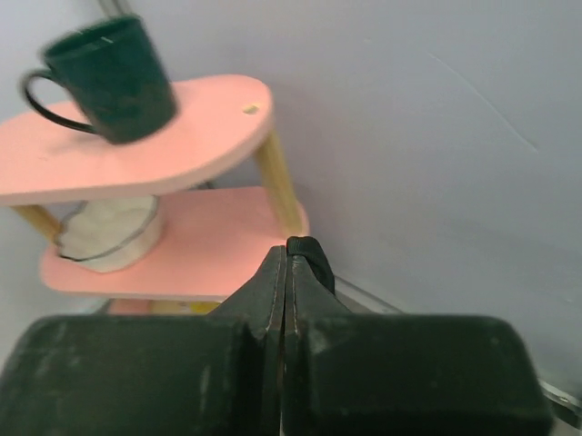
**Is it more than 0.65 metres from the camera to point (x=464, y=74)? Answer in JSON.**
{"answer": false}

**What is the true 3D distance from point (x=178, y=235) to point (x=311, y=148)? (in meters) Round it. Answer in JSON.**
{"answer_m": 0.21}

**Point (x=311, y=148) or point (x=495, y=219): which one is farther away from the camera? Answer in JSON.**
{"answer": "point (x=311, y=148)"}

**Tell which is farther away: point (x=178, y=235) or point (x=408, y=160). Answer in JSON.**
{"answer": "point (x=178, y=235)"}

**What is the depth value of point (x=301, y=242)? (in meters) Round it. Answer in JSON.**
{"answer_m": 0.14}

**how far is point (x=495, y=219) from point (x=372, y=203) in real life
(in meters) Round it. Answer in JSON.**
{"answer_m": 0.15}

**what is distance of point (x=372, y=203) to the camera
(in meters) Round it. Answer in JSON.**
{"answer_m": 0.46}

**Tell me how far it is between point (x=408, y=160) and point (x=301, y=242). (in meters) Round it. Answer in JSON.**
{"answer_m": 0.27}

